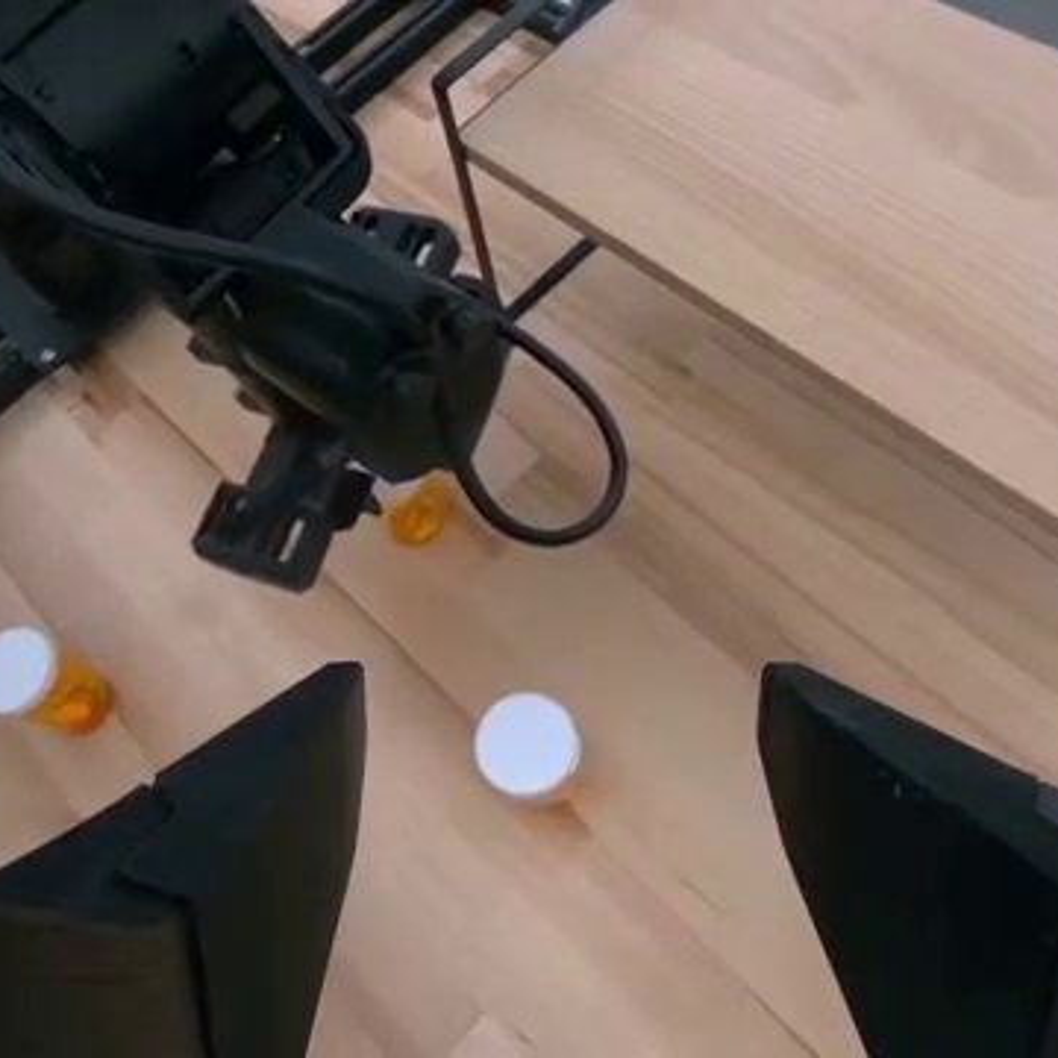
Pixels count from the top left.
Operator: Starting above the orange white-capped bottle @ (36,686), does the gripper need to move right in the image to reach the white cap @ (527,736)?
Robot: yes
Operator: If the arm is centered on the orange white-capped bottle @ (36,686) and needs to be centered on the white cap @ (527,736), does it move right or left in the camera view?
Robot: right
